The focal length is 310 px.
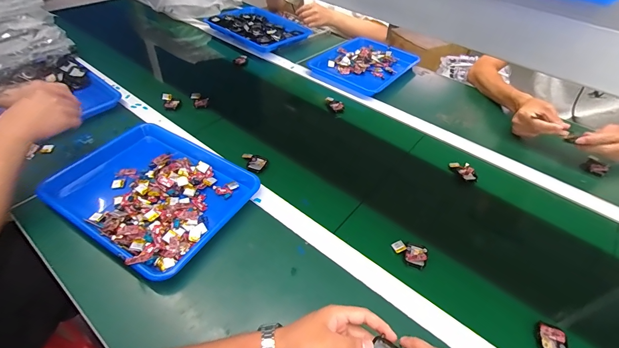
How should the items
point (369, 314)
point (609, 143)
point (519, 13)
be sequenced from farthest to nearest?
point (609, 143) > point (369, 314) > point (519, 13)

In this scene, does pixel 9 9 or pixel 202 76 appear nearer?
pixel 9 9

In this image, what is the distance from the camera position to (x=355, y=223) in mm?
571

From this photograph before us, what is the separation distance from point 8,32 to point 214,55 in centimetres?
64.6

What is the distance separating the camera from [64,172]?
582 millimetres

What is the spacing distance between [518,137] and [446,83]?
0.271m

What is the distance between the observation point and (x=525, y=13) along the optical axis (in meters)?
0.240

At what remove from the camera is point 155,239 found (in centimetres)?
50.0

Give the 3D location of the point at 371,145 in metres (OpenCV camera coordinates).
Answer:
(0.264, -0.120, 1.333)

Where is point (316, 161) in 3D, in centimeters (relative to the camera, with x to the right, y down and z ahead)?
(2.8, -5.3, 132.9)

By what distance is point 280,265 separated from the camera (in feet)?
1.651

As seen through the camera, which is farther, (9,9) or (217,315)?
(9,9)

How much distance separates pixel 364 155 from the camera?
1.342m

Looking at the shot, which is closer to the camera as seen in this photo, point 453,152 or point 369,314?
point 369,314

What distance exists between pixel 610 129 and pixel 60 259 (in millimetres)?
1067

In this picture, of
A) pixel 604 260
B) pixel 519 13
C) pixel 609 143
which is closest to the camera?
pixel 519 13

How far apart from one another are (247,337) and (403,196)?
1032 millimetres

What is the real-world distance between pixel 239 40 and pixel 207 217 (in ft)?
2.305

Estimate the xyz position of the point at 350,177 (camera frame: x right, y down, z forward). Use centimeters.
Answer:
(17.6, 1.5, 134.6)

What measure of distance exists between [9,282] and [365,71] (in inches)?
39.06

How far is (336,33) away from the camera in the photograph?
3.752 ft

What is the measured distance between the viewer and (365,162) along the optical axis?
1345 mm

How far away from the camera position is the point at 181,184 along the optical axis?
23.21 inches
